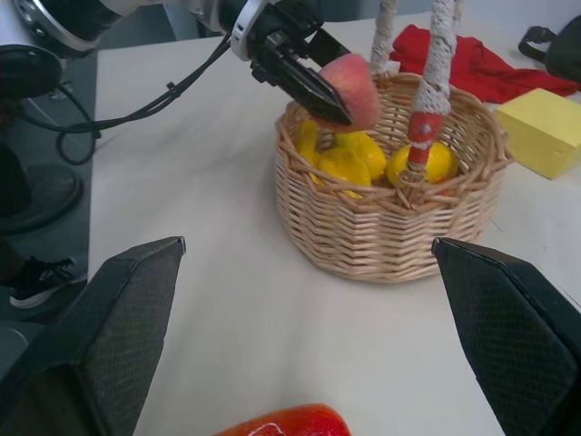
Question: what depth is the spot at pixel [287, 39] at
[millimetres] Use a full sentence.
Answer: From the lens, the spot at pixel [287, 39] is about 253 mm away.

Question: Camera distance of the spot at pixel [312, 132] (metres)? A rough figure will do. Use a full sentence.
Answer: The camera is separated from the spot at pixel [312, 132] by 0.34 m.

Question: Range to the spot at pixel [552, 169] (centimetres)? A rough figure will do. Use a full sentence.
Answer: In this image, the depth of the spot at pixel [552, 169] is roughly 39 cm.

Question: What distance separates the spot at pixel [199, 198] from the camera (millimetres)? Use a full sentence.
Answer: Along the camera's viewing axis, the spot at pixel [199, 198] is 384 mm out.

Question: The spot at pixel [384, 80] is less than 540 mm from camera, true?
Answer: yep

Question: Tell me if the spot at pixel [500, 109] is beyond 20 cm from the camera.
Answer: yep

